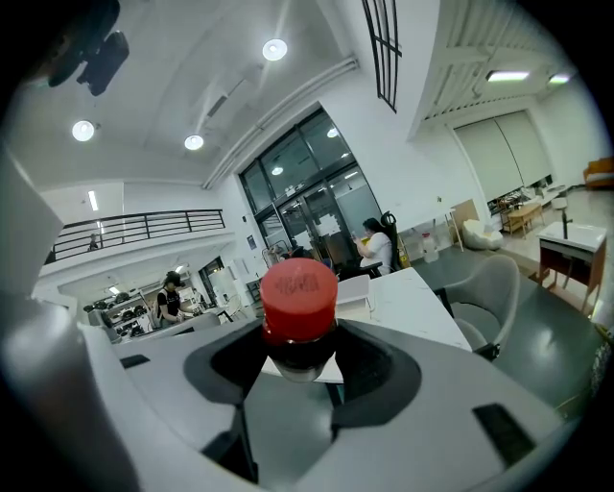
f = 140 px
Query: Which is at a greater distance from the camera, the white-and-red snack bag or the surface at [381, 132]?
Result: No white-and-red snack bag in view, so I can't say.
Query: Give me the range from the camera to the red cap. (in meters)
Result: Approx. 0.10 meters.
